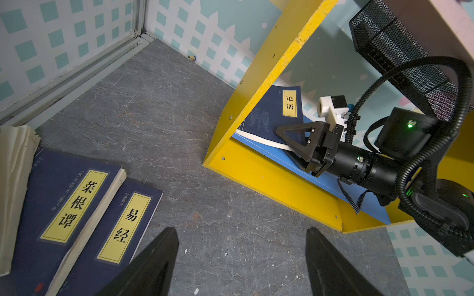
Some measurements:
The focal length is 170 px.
1. Please determine whether the navy book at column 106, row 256 is within 30 cm of the gripper's fingertips in straight-line distance.
Yes
2. Is the yellow label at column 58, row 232 to the right of the parallel jaws?
No
3. Would a 3 cm advance of the gripper leave its fingertips short of the spot where they're even with the yellow label?
Yes
